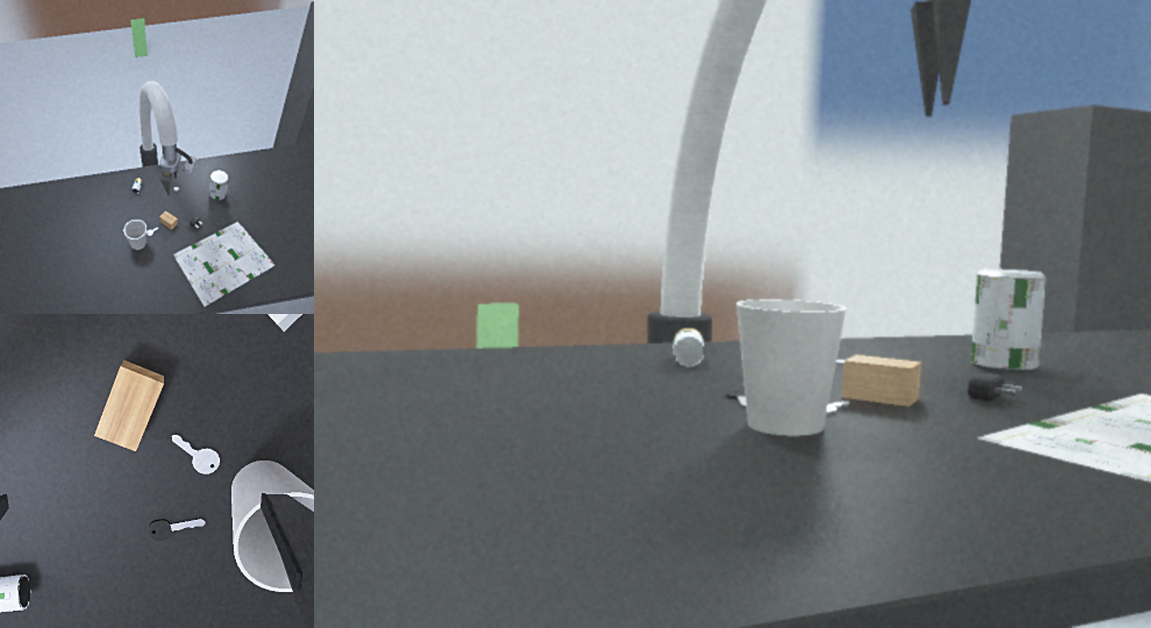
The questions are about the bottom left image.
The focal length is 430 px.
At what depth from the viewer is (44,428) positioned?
388 mm

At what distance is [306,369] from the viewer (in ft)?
1.19

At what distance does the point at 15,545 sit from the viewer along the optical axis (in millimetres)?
436

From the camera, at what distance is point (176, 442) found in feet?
1.27

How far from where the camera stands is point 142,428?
0.35m

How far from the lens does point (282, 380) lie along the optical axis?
0.37 metres

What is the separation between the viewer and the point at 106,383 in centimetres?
37.1

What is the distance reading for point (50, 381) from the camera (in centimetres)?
37.1
